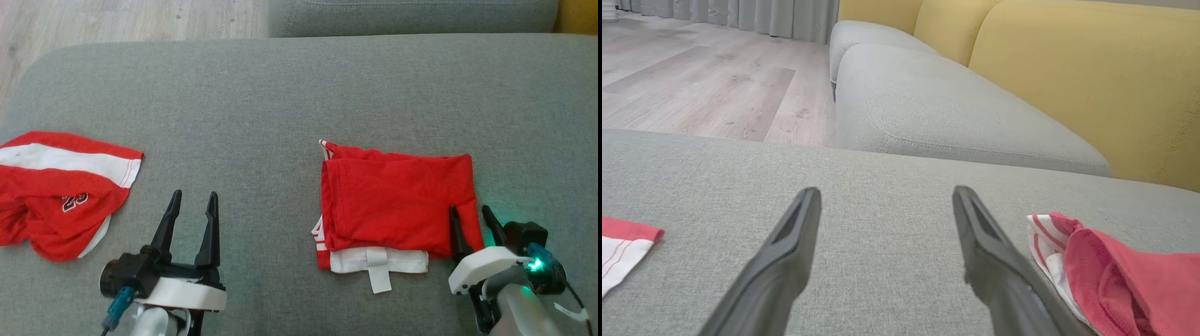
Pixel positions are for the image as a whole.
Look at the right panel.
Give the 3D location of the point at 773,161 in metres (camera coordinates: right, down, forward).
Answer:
(-0.133, -0.007, 0.342)

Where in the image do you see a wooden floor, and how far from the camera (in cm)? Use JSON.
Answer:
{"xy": [651, 74], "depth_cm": 157.9}

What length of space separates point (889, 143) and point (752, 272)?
21.18 inches

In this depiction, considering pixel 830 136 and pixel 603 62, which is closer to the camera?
pixel 830 136

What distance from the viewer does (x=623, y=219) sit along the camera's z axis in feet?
0.723

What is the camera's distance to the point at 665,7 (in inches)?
118.40

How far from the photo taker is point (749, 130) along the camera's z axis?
4.088ft

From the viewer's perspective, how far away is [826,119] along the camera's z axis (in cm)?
151.3

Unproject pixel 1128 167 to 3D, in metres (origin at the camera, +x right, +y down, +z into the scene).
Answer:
(0.505, -0.001, 0.759)

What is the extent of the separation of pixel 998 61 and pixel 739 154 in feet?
4.124

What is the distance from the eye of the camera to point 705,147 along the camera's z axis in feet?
1.161

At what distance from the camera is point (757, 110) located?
4.733 feet

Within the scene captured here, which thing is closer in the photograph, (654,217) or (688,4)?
(654,217)

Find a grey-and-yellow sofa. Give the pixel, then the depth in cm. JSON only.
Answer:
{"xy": [1131, 80], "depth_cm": 77.9}

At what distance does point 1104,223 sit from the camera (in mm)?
353

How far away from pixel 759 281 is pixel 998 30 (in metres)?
1.540

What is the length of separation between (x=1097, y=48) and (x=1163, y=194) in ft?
1.717

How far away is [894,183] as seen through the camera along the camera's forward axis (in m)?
0.341
